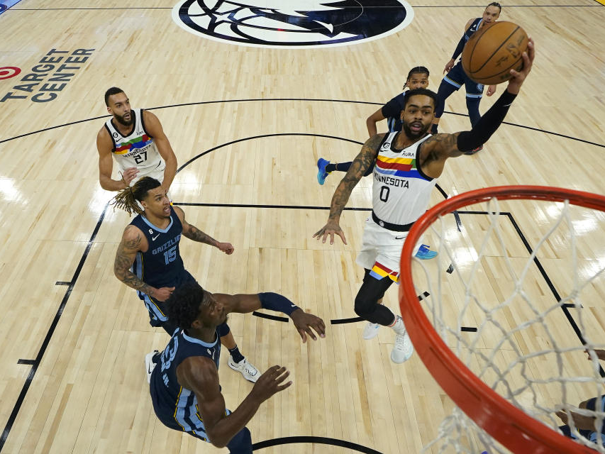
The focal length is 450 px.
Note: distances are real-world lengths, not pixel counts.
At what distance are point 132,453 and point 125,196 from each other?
1691 mm

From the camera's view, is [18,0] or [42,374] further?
[18,0]

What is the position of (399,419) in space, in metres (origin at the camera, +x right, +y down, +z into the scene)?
(0.68, 1.35, 3.11)

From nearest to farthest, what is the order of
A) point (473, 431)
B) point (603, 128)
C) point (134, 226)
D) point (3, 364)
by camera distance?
point (473, 431), point (134, 226), point (3, 364), point (603, 128)

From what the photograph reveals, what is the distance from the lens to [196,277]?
4176mm

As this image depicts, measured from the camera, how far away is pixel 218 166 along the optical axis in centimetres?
564

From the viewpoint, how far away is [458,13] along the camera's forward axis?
10276 mm

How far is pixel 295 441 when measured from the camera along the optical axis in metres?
2.99

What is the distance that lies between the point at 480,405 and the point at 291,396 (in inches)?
84.1

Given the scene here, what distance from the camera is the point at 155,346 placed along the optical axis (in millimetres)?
3601

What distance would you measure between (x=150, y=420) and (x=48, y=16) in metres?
10.2

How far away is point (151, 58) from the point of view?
8386mm

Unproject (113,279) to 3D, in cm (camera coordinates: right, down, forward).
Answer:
(-173, 48, 416)

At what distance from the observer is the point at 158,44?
8959 millimetres

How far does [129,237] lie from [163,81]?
18.2 feet

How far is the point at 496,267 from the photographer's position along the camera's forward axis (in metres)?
4.25

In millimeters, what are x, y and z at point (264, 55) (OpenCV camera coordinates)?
(-718, -3289, 8583)

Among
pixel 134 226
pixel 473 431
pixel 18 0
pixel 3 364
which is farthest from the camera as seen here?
pixel 18 0

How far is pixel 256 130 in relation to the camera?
633 cm

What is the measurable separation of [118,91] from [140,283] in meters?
1.83

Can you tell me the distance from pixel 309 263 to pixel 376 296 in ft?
3.92

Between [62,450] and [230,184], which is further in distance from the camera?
[230,184]

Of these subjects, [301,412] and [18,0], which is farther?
[18,0]
